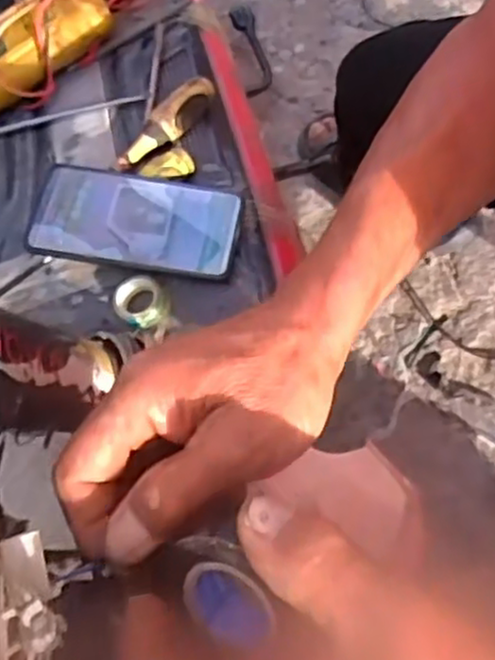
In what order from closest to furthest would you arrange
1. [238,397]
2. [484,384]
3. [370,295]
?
1. [238,397]
2. [370,295]
3. [484,384]

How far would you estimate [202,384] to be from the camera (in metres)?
0.294

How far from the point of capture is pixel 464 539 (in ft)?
2.633

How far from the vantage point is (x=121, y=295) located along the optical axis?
578 millimetres

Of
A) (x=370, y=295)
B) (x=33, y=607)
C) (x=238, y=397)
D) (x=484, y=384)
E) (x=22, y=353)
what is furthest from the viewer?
(x=484, y=384)

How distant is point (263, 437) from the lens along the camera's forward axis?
29.5 centimetres

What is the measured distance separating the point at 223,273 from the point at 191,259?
0.028 m

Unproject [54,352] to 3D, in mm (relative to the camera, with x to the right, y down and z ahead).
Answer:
(-106, 8, 433)

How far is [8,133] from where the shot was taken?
2.256 feet

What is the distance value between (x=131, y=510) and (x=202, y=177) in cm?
37.9

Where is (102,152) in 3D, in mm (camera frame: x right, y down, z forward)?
(-133, -167, 660)

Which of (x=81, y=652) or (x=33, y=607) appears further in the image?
(x=81, y=652)

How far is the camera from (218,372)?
0.295m

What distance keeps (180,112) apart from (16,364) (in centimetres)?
31.0

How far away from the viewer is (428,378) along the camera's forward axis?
0.872m

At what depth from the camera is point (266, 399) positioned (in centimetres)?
29.6

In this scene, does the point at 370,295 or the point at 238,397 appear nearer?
the point at 238,397

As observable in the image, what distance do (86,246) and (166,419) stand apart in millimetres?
309

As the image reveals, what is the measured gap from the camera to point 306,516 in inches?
9.71

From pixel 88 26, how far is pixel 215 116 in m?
0.147

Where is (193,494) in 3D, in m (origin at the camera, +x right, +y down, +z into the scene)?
(-0.018, 0.057, 0.285)

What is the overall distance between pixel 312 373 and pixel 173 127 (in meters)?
0.371

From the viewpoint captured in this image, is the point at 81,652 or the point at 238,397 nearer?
the point at 238,397
